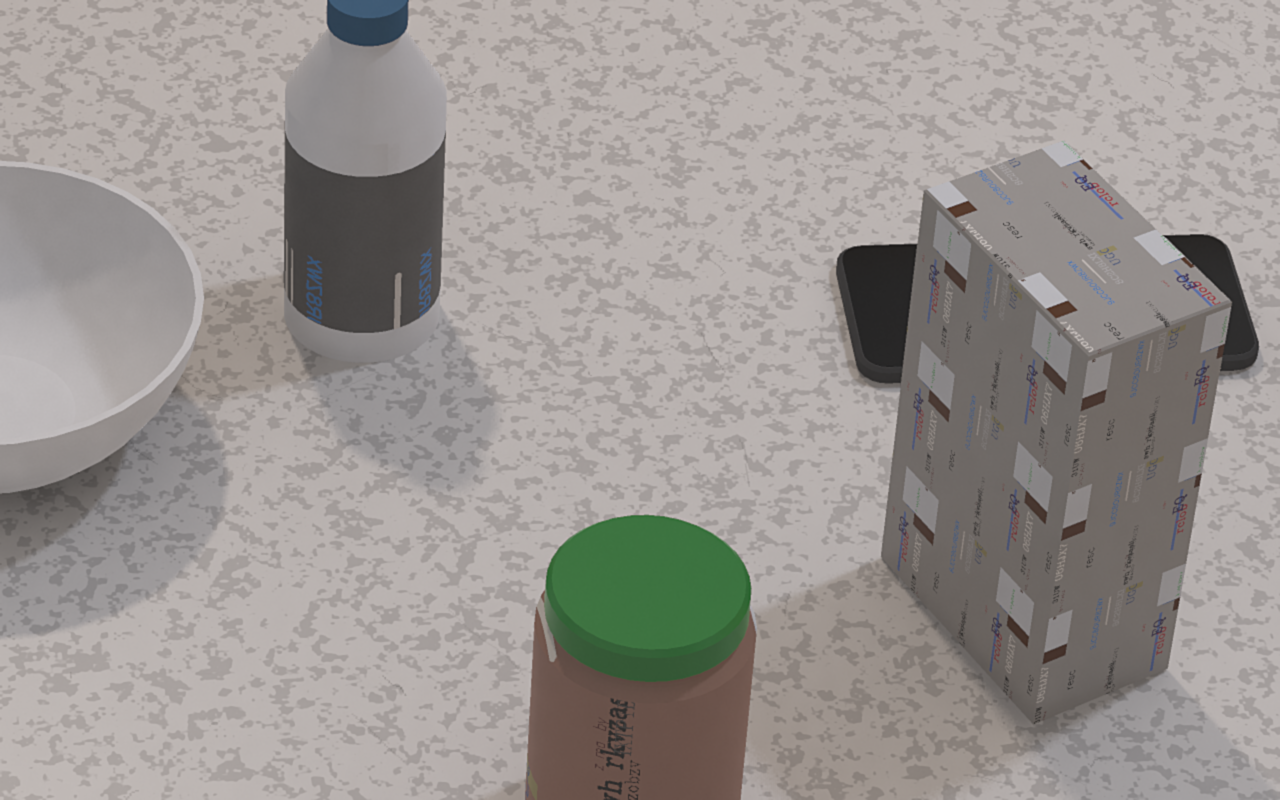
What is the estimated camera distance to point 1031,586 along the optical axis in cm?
171.1

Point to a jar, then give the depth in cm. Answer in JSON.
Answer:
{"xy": [641, 666], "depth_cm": 159.9}

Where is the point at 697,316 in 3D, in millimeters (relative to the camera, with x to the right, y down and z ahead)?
(22, -32, 1900)

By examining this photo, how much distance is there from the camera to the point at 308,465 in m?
1.825

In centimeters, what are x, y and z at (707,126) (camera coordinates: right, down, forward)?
(2.7, -11.1, 199.0)

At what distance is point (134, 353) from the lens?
1.840 m

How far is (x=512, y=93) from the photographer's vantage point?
6.558ft

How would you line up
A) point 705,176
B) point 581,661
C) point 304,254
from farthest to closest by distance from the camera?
point 705,176
point 304,254
point 581,661

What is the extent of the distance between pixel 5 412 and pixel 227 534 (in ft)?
0.341

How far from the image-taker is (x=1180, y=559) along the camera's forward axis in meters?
1.729

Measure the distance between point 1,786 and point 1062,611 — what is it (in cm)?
37.3

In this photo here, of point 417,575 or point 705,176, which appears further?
point 705,176

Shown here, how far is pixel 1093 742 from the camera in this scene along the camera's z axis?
1.738 metres

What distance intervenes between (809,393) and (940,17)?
0.249 meters

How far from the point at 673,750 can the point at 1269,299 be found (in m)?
0.415

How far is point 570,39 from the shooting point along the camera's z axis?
2.028m

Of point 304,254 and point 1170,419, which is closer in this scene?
point 1170,419

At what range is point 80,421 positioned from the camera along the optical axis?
1.830m
